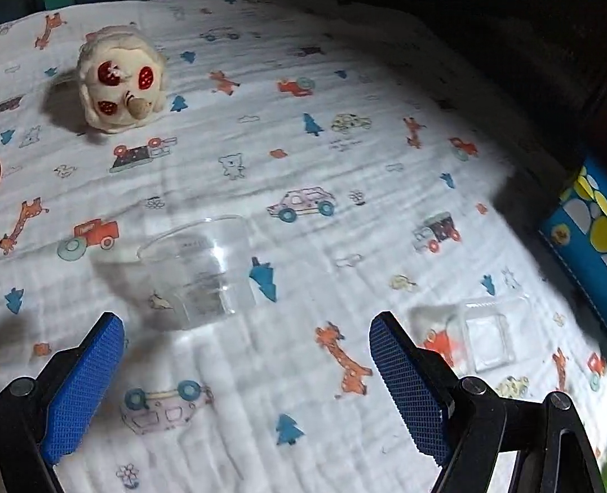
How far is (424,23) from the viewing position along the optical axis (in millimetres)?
555

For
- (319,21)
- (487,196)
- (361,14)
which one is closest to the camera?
(487,196)

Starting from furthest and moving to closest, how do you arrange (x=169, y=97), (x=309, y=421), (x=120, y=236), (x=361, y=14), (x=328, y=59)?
1. (x=361, y=14)
2. (x=328, y=59)
3. (x=169, y=97)
4. (x=120, y=236)
5. (x=309, y=421)

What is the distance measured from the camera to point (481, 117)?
414mm

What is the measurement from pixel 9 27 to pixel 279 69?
33.3 cm

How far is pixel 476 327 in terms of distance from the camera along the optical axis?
24.3 centimetres

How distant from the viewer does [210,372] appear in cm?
18.6

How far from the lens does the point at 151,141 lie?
10.33 inches

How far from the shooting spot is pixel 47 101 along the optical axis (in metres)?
0.261

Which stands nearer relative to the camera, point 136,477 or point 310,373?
point 136,477

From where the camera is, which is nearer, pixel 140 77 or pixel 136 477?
pixel 136 477

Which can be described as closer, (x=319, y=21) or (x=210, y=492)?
(x=210, y=492)

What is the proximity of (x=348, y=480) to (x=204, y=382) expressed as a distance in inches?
4.16

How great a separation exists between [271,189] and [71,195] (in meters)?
0.157

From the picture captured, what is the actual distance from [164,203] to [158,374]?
12.2 centimetres

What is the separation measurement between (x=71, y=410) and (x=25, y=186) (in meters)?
0.237

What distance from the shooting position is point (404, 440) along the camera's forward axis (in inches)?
7.47

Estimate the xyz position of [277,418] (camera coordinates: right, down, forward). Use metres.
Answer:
(-0.012, 0.099, 0.182)

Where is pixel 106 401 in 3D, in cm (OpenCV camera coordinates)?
(-10.7, 9.1, 16.0)

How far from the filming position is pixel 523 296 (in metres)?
0.270

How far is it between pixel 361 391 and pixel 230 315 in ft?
0.311

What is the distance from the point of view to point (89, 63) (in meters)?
0.200

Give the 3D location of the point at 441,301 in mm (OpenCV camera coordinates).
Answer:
(105, 42, 247)
